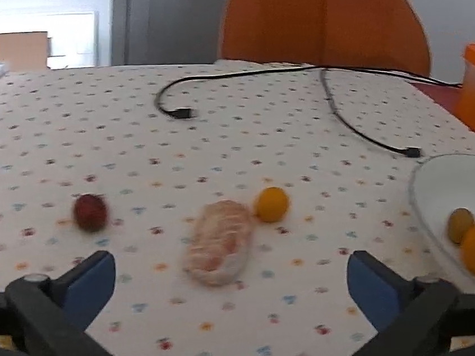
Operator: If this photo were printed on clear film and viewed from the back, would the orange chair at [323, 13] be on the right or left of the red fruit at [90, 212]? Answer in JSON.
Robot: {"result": "left"}
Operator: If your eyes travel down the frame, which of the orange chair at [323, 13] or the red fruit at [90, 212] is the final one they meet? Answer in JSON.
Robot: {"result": "the red fruit"}
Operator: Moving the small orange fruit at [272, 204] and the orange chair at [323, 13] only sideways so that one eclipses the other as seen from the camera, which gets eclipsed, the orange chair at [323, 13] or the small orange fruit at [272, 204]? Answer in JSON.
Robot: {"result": "the orange chair"}
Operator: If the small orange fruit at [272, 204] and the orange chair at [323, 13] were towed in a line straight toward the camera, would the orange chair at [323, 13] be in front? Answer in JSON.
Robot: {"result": "no"}
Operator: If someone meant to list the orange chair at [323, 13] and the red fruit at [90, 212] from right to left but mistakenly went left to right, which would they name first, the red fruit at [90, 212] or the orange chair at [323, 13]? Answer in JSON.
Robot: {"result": "the red fruit"}
